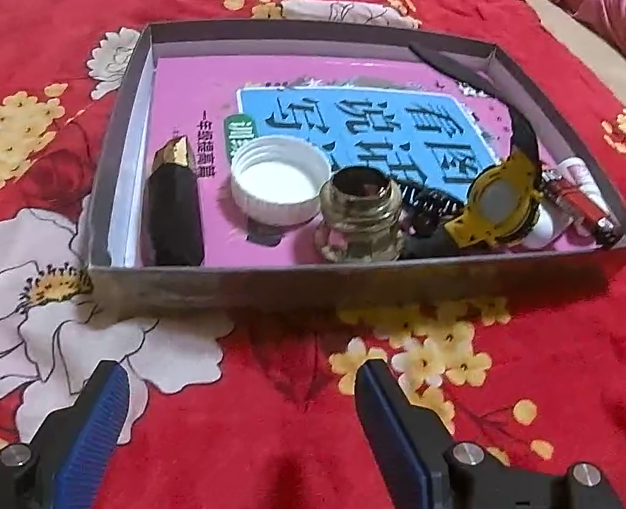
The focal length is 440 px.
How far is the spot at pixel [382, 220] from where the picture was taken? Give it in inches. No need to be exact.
It's 7 in away.
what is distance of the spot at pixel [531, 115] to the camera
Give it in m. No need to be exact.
I'd estimate 0.31 m.
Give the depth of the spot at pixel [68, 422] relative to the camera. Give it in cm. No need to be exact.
Roughly 8 cm.
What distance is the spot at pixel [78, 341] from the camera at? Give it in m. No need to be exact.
Approximately 0.15 m.
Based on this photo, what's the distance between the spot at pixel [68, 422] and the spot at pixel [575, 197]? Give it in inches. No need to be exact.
It comes to 10 in.
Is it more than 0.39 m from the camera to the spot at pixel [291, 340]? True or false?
false
